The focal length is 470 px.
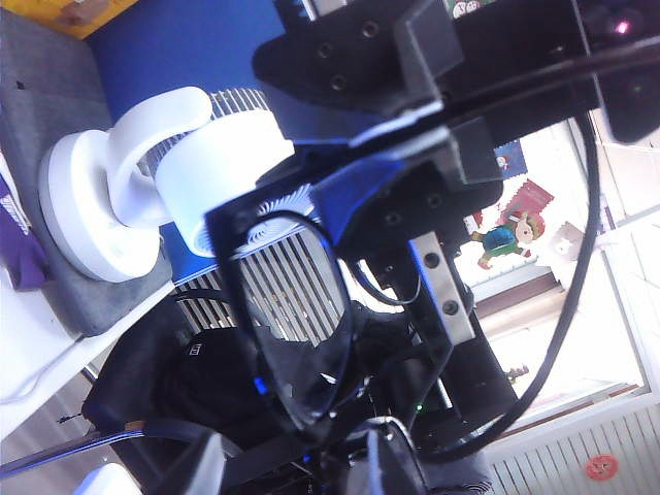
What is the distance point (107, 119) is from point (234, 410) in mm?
730

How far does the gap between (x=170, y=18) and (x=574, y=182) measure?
184.8cm

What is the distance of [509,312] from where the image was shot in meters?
3.56

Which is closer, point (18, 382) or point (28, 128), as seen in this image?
point (18, 382)

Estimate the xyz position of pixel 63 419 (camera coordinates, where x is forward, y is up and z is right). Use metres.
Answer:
(1.346, -0.488, -0.788)

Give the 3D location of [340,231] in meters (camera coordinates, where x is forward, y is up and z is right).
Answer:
(0.154, 0.006, 0.001)

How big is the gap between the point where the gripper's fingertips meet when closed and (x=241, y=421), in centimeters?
115.1

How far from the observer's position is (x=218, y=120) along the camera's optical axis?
54.3 cm

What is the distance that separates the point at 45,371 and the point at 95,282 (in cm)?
12.4

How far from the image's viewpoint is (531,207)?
2.07 metres

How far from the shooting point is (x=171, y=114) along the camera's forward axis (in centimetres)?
53.0

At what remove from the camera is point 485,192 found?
164mm

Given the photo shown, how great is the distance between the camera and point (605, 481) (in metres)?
2.21

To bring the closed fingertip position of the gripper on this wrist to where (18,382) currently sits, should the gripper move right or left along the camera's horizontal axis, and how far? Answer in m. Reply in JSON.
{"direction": "left", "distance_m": 0.329}

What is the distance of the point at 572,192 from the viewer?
2.07m

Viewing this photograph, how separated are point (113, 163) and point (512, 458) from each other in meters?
2.23

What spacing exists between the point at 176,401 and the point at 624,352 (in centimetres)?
211.2

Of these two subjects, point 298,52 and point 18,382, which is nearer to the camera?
point 298,52

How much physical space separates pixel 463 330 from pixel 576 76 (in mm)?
101

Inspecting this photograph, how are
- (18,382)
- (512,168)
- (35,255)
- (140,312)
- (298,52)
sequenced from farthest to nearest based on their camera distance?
1. (512,168)
2. (140,312)
3. (35,255)
4. (18,382)
5. (298,52)

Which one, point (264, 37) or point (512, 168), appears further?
point (512, 168)

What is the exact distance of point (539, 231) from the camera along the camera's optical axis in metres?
2.09

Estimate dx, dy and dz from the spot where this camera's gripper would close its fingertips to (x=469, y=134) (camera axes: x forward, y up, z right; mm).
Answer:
(61, 76, 53)

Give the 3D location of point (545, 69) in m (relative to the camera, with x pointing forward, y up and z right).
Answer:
(0.161, 0.061, 0.071)

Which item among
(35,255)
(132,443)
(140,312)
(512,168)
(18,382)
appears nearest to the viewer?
(18,382)

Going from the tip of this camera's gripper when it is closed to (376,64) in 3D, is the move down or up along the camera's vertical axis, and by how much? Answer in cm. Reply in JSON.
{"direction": "up", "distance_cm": 9.5}

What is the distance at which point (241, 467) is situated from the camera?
48.8 centimetres
